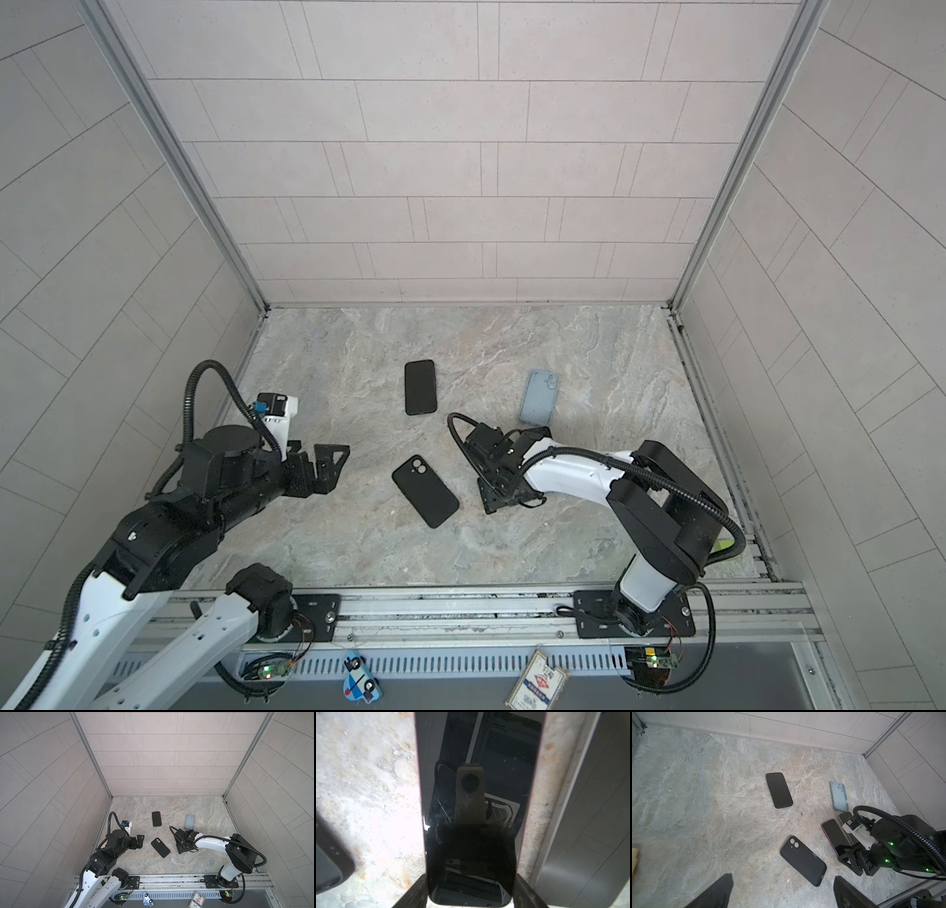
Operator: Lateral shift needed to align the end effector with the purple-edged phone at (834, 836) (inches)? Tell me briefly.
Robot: About 7.6 inches to the right.
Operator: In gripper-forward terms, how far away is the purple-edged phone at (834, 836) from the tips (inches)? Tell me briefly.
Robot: About 10.6 inches, forward only.
